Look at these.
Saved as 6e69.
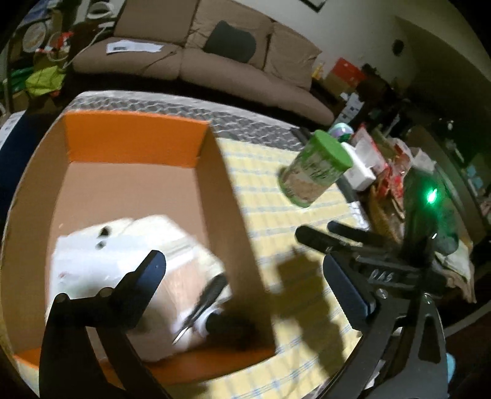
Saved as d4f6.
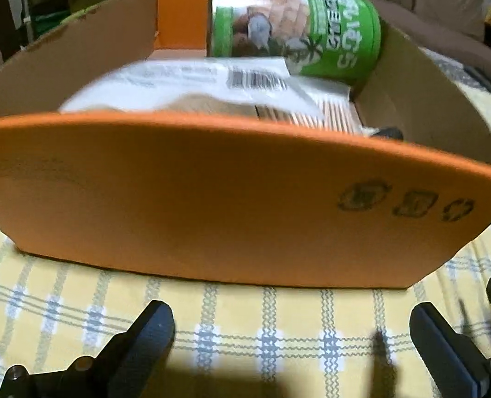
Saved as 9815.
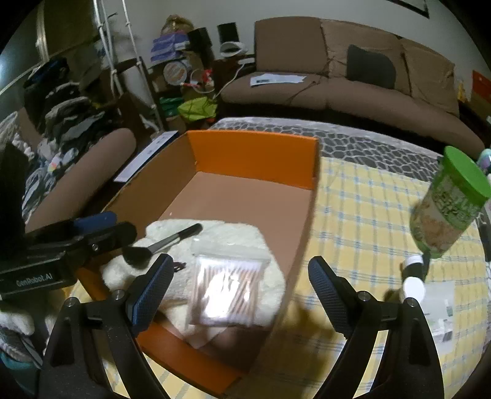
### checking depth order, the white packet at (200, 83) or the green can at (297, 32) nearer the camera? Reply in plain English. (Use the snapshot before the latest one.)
The white packet, by the look of it.

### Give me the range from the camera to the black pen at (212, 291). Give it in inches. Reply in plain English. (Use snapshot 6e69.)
About 6.9 inches.

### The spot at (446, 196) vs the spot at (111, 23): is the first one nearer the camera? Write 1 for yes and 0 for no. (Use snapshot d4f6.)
1

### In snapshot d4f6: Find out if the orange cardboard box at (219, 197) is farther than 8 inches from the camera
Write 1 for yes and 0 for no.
0

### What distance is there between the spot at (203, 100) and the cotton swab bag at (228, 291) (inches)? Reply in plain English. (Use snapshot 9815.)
Straight line: 49.3 inches.

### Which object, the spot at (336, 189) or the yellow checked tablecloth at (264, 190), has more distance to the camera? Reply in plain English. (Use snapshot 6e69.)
I'd go with the spot at (336, 189).

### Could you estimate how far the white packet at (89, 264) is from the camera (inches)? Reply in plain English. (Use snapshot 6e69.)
Somewhere near 5.1 inches.

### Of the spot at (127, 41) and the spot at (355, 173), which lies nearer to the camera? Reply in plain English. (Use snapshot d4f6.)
I'd say the spot at (355, 173).

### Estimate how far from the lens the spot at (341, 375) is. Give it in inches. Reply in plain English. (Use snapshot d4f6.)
I'd estimate 4.4 inches.

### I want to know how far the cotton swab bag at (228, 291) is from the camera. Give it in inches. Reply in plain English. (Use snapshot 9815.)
Estimated at 6.4 inches.

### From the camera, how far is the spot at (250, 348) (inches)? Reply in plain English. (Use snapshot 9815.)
The camera is 6.2 inches from the spot at (250, 348).

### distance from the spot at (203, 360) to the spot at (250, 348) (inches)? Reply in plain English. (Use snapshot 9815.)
That's roughly 2.0 inches.

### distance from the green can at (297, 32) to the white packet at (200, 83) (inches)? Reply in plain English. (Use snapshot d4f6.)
Around 5.1 inches.

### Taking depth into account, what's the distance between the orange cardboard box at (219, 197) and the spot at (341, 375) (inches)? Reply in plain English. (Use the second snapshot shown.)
About 4.1 inches.

